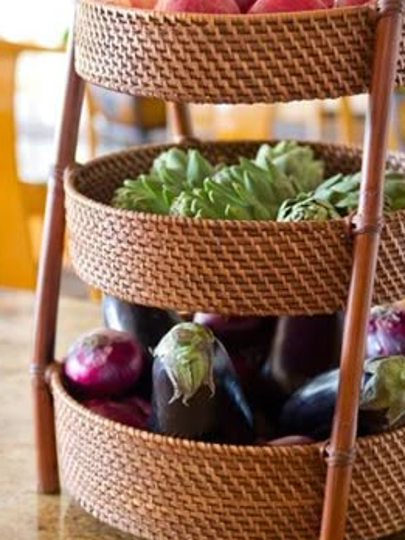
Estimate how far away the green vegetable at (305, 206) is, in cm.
80.4
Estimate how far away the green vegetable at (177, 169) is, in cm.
89.9
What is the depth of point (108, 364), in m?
0.884
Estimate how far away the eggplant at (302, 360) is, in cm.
90.2
